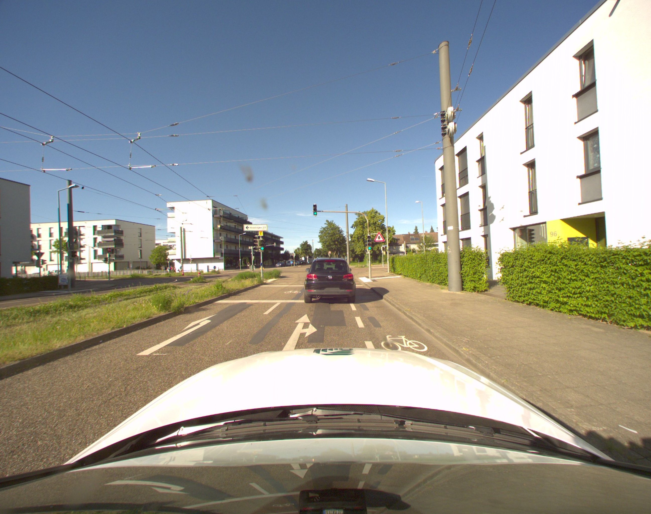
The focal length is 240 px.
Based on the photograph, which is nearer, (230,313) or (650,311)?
(650,311)

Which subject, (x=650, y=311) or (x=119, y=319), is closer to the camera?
(x=650, y=311)

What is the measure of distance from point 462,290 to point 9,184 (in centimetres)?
3391

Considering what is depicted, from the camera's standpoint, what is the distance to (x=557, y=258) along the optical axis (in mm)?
5611

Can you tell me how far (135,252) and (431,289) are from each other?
7698 centimetres

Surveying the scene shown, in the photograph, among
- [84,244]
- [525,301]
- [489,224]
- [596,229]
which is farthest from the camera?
[84,244]

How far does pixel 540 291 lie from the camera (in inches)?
246

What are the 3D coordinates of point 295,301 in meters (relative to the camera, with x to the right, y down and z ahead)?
(-1.27, 1.70, 9.10)

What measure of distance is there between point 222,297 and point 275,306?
3.15m

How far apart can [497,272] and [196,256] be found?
6043 cm

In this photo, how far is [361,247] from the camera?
48577mm

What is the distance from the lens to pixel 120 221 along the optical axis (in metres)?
59.9

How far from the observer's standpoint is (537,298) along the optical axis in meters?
6.40

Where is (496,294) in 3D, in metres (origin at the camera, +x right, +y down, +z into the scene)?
(5.79, 1.32, 8.45)

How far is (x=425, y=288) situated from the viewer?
10925 millimetres

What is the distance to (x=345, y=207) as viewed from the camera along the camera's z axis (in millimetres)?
50957

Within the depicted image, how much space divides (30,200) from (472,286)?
3443 cm

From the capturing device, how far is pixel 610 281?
4615mm

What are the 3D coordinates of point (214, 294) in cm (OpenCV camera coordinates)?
(-471, 157, 994)

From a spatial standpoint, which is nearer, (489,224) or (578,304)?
(578,304)

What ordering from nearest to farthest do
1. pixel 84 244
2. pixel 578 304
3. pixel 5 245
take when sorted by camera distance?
pixel 578 304 < pixel 5 245 < pixel 84 244

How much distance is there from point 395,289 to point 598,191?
750 centimetres

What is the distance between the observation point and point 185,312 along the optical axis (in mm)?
7396
